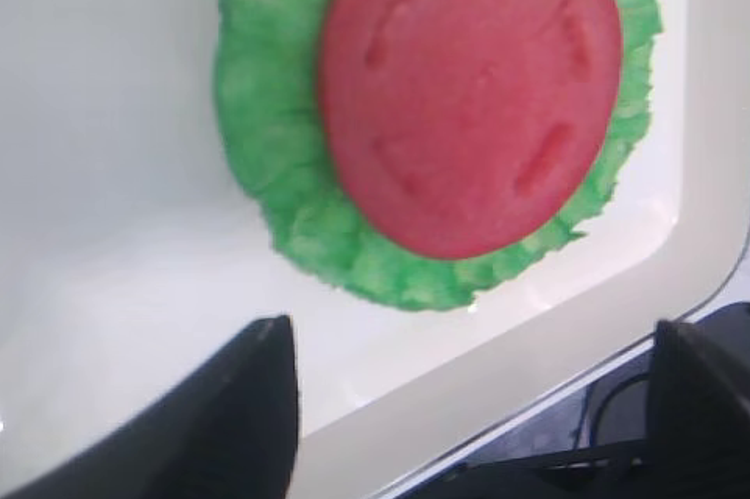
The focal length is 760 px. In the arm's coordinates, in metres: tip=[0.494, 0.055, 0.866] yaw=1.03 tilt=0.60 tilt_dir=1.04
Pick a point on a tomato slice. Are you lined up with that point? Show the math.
Tomato slice: at (473, 36)
Spot straight below the gripper: (308, 212)
Gap right in the picture ≈ 0.033 m
Gap up in the picture ≈ 0.038 m
Picture right, in the arm's axes = (cos(yaw), sin(yaw)) = (cos(1.03), sin(1.03)) = (0.515, 0.857)
Picture up, in the arm's axes = (-sin(yaw), cos(yaw)) = (-0.857, 0.515)
Move = gap right * picture right + gap up * picture up = 0.033 * (0.515, 0.857) + 0.038 * (-0.857, 0.515) = (-0.016, 0.048) m
Target = tip + move = (0.494, 0.055) + (-0.016, 0.048) = (0.478, 0.103) m
Length of the move = sqrt((-0.016)^2 + 0.048^2) = 0.051 m
Lined up (within 0.02 m)? 0.051 >= 0.02, so no
